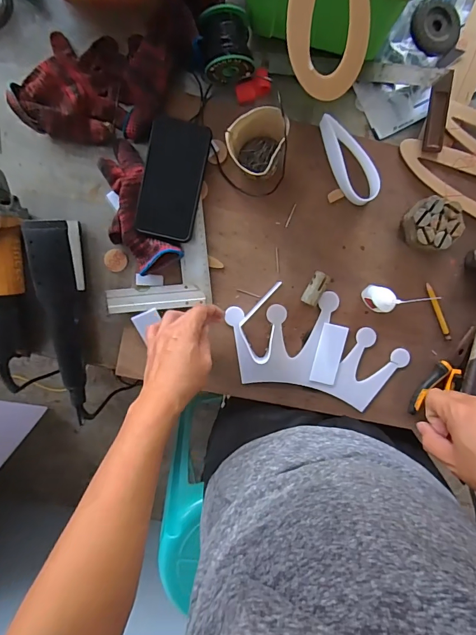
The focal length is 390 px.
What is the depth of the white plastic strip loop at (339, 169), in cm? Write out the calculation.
Edge pixels: (322, 116), (372, 200)
True size parallel to the image plane ≈ 14.1 cm
Apparent size = √((372 - 322)² + (200 - 116)²) = 98 px
Depth = focal length × true size / apparent size = 390 × 14.1 / 98 = 56.1 cm
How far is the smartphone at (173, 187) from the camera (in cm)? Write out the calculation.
Edge pixels: (184, 120), (160, 239)
True size parallel to the image plane ≈ 16.8 cm
Apparent size = √((184 - 160)² + (239 - 120)²) = 121 px
Depth = focal length × true size / apparent size = 390 × 16.8 / 121 = 54.1 cm
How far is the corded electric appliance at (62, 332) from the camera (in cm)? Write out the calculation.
Edge pixels: (49, 220), (81, 424)
True size parallel to the image plane ≈ 29.2 cm
Apparent size = √((81 - 49)² + (424 - 220)²) = 206 px
Depth = focal length × true size / apparent size = 390 × 29.2 / 206 = 55.3 cm
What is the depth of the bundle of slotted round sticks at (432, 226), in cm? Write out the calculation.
Edge pixels: (400, 226), (465, 226)
True size parallel to the image plane ≈ 9.5 cm
Apparent size = 465 - 400 = 65 px
Depth = focal length × true size / apparent size = 390 × 9.5 / 65 = 57.0 cm
